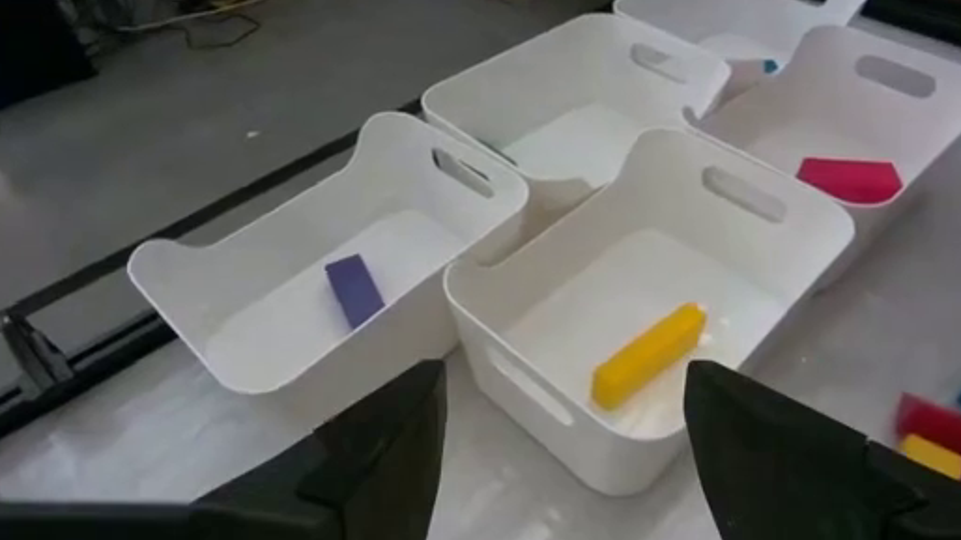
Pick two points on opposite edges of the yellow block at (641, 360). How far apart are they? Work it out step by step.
Actual span ≈ 8.2 cm
Edges: (593, 398), (704, 312)
Apparent span = sqrt((704 - 593)^2 + (398 - 312)^2) = 140 px
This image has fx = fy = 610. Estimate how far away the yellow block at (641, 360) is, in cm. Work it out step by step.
Distance = focal length * actual span / apparent span = 610 * 8.2 / 140 = 35.7 cm
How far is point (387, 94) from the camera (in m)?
2.22
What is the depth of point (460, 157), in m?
0.38
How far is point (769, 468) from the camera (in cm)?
7.6
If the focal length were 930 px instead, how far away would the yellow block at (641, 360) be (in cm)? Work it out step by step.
Distance = focal length * actual span / apparent span = 930 * 8.2 / 140 = 54.5 cm
